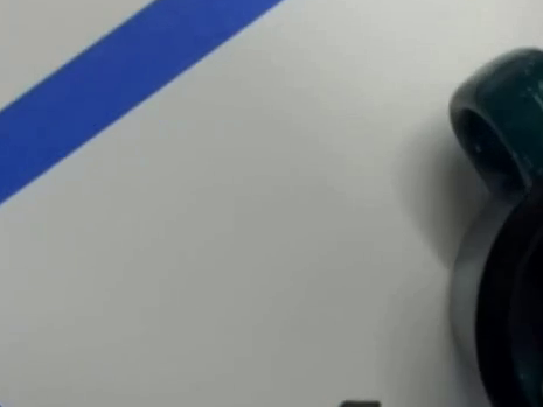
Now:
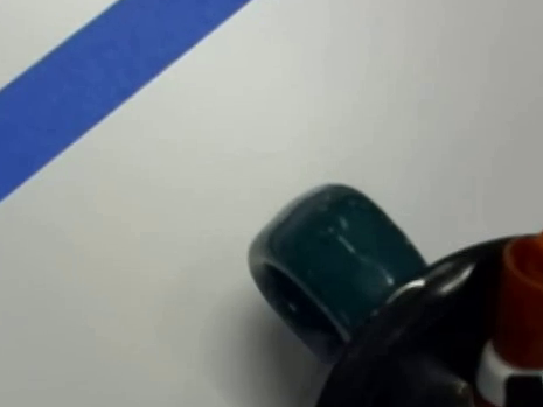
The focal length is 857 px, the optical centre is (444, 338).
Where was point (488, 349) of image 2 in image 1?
out of view
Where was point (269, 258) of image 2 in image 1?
[472, 105]
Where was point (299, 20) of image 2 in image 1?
out of view
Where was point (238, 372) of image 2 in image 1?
[422, 198]
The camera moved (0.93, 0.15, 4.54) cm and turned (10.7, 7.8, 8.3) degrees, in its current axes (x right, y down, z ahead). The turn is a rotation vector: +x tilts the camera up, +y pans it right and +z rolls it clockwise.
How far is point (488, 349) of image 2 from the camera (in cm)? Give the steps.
Same point in image 1: out of view, so can't triangulate
Depth by eye ≈ 18.4 cm
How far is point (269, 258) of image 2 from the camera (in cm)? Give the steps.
Same point in image 1: (472, 105)
Lens distortion: small
Corrected for the turn = (472, 105) rotated by (-10.7, -7.8, -8.3) degrees = (334, 276)
Disparity in x = 334 - 269 = 65 px
Pixels from centre = 334 - 444 = -110 px
Depth = (focal length · move right - pixels from centre · move ahead) / disparity = (857 · 0.93 - (-110) · 4.54) / 65 = (797.01 - (-499.4)) / 65 = 1296.41 / 65 = 19.9 cm
